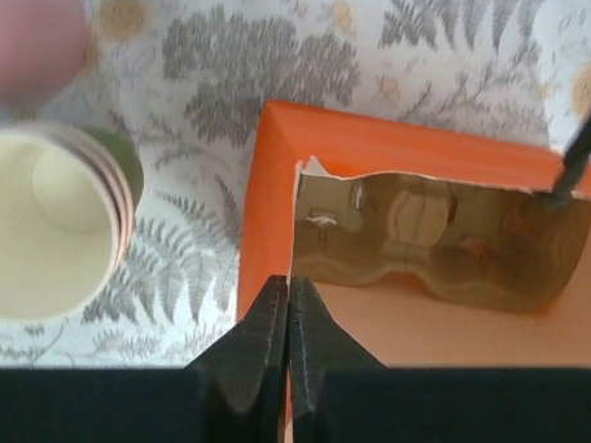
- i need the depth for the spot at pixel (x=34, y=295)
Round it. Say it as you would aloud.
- Twenty-seven centimetres
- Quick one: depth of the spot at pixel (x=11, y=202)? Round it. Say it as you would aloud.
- Thirty-one centimetres
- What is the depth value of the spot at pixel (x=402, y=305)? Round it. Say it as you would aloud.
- Thirty-six centimetres
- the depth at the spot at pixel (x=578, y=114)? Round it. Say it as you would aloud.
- Thirty-nine centimetres
